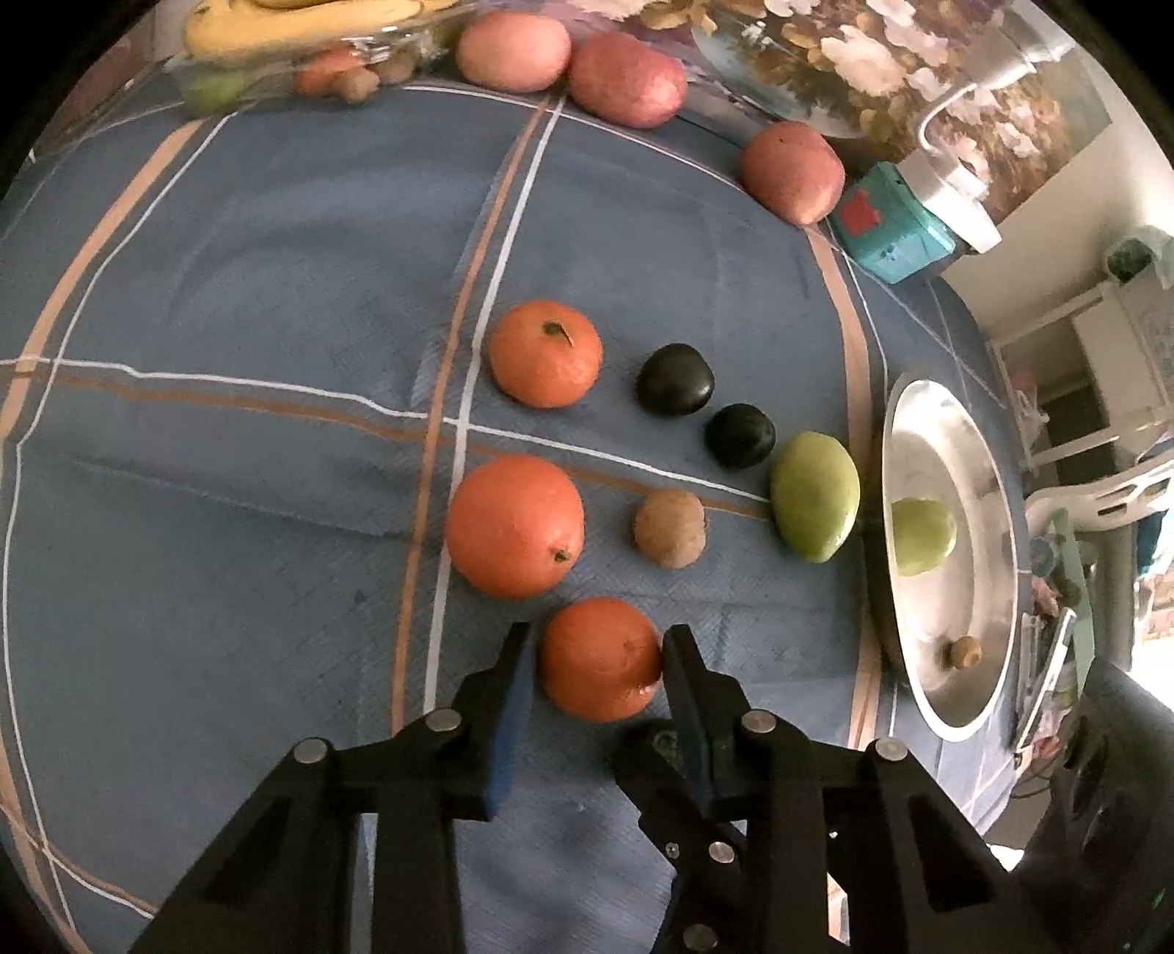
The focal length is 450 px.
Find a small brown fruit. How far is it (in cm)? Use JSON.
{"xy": [670, 518], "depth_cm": 13.8}
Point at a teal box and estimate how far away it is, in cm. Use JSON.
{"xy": [882, 227], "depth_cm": 24.2}
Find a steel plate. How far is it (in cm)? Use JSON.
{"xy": [935, 455], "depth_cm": 25.6}
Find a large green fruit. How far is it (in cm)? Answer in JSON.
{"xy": [813, 478], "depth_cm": 15.7}
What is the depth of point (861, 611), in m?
0.191
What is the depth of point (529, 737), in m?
0.125
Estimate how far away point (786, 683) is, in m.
0.166
